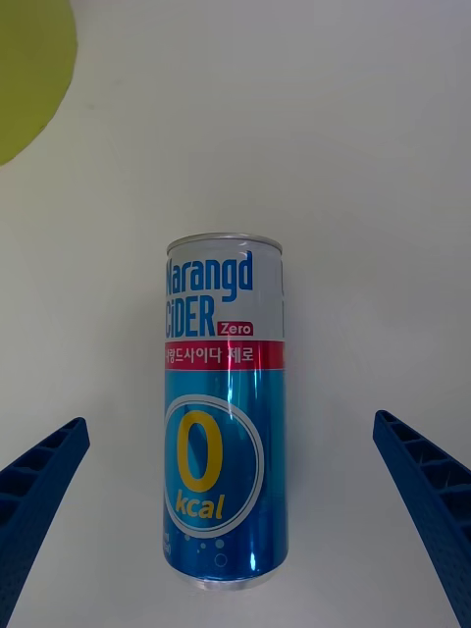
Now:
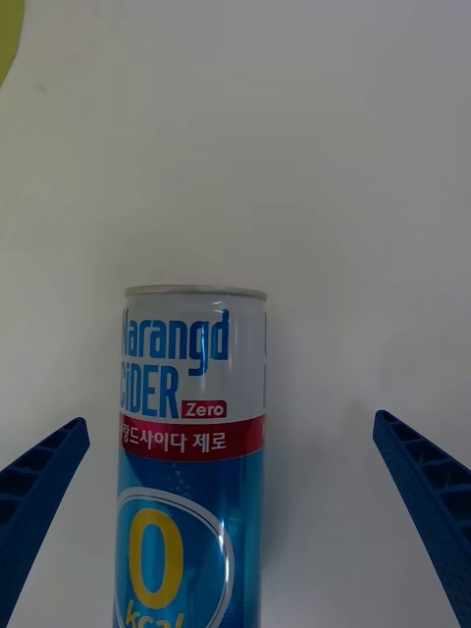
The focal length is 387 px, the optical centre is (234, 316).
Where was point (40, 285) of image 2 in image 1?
[91, 262]
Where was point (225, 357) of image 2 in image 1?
[250, 288]
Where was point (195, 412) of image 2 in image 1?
[228, 330]
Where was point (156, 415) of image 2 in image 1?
[197, 335]
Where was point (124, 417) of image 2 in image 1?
[169, 344]
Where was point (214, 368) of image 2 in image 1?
[242, 296]
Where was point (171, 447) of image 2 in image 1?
[210, 359]
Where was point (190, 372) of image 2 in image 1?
[223, 299]
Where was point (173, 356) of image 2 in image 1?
[209, 287]
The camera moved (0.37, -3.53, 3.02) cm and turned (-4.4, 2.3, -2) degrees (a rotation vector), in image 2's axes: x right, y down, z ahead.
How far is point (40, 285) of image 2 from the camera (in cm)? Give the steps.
Same point in image 1: (91, 262)
Lens distortion: small
With the camera's turn undone = (91, 262) rotated by (4.4, -2.3, 2) degrees = (73, 225)
Parallax in y = 225 - 285 = -60 px
Pixels from centre = 225 - 316 = -91 px
Depth = (focal length * move down - pixels from centre * move ahead) / parallax = (387 * (-3.53) - (-91) * 3.02) / (-60) = (-1366.11 - (-274.82)) / (-60) = -1091.29 / (-60) = 18.2 cm
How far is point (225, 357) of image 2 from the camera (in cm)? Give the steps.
Same point in image 1: (250, 288)
Lens distortion: small
With the camera's turn undone = (250, 288) rotated by (4.4, -2.3, 2) degrees = (236, 258)
Parallax in y = 258 - 357 = -99 px
Pixels from centre = 258 - 316 = -58 px
Depth = (focal length * move down - pixels from centre * move ahead) / parallax = (387 * (-3.53) - (-58) * 3.02) / (-99) = (-1366.11 - (-175.16)) / (-99) = -1190.95 / (-99) = 12.0 cm
